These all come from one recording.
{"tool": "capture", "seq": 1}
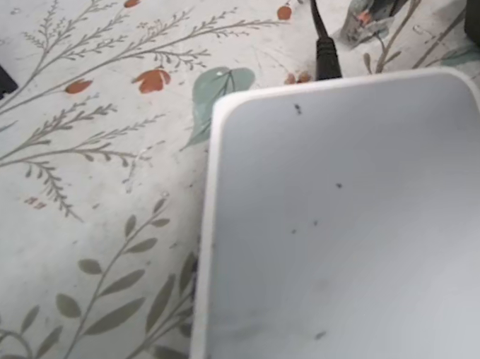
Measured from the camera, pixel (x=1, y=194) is 16 cm away.
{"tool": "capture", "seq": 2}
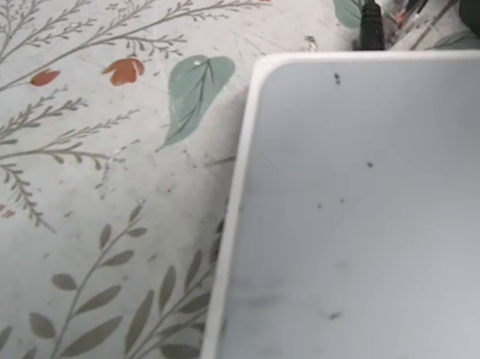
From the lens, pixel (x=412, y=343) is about 8 cm away.
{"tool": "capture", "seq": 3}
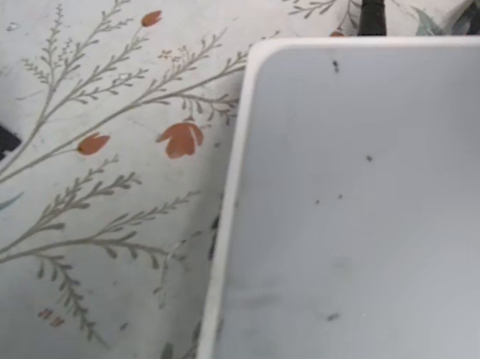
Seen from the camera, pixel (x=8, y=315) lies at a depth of 14 cm.
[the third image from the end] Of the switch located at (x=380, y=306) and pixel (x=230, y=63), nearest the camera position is the switch located at (x=380, y=306).
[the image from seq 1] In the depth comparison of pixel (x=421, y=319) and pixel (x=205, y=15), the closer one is pixel (x=421, y=319).
